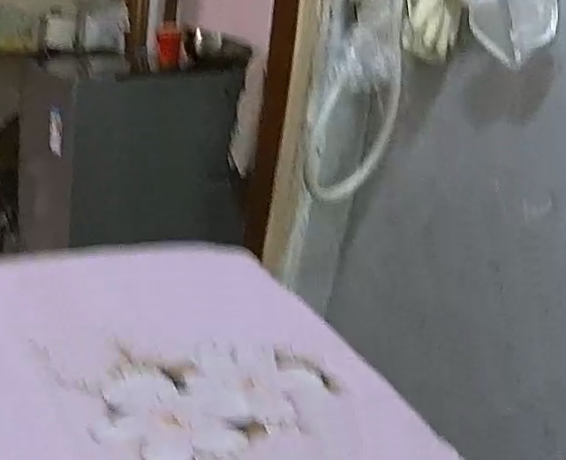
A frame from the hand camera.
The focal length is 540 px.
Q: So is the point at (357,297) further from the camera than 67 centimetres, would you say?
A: yes
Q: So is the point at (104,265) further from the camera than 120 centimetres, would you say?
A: no
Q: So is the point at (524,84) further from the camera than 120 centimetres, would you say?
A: no
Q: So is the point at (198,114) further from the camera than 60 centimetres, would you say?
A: yes
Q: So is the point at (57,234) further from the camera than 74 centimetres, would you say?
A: yes
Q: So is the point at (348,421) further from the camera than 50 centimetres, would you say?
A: no
